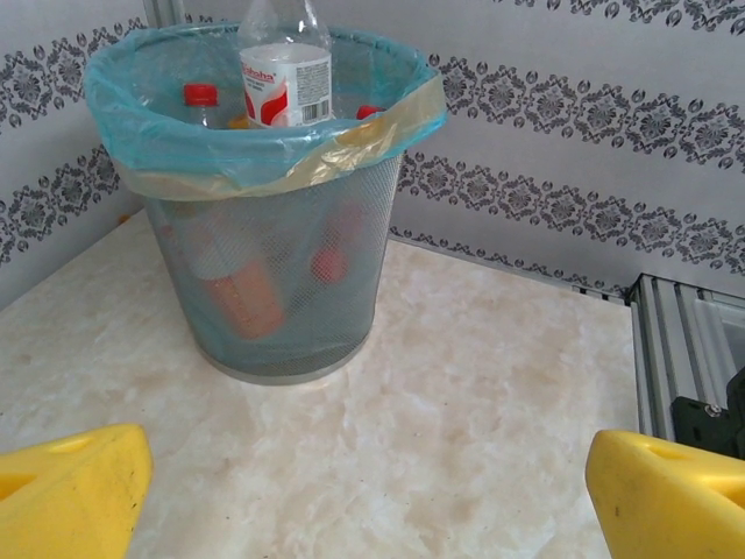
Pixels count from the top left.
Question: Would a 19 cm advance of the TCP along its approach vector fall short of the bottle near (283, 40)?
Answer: yes

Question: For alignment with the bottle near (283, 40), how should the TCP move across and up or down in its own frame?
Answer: The gripper should go 0.058 m left and 0.085 m up.

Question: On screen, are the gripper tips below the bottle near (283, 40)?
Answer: Yes.

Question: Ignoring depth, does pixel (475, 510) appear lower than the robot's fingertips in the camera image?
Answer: Yes.

